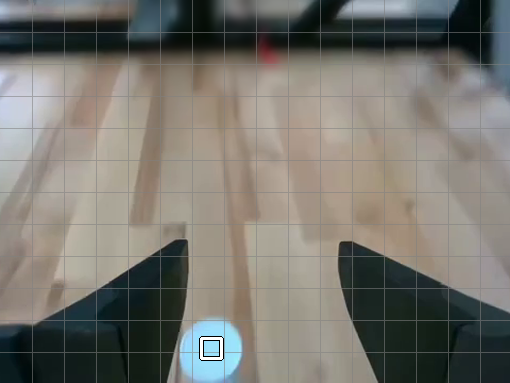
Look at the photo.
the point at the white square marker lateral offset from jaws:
0.019 m to the left
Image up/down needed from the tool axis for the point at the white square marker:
down
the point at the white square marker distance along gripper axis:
0.014 m
